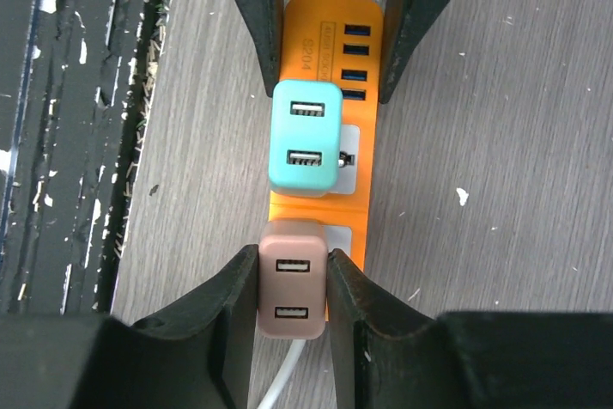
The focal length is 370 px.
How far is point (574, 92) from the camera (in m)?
0.217
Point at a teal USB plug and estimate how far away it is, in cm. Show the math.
Location: (306, 120)
Edge pixels: (302, 196), (309, 81)
Apparent span = √((309 - 302)² + (196 - 81)²) = 115 px
Actual span ≈ 4.2 cm
Distance = focal length × actual span / apparent span = 370 × 4.2 / 115 = 13.5 cm
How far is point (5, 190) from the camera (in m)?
0.214
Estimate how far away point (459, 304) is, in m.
0.222
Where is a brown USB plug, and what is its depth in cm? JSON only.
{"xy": [294, 248], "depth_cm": 13.4}
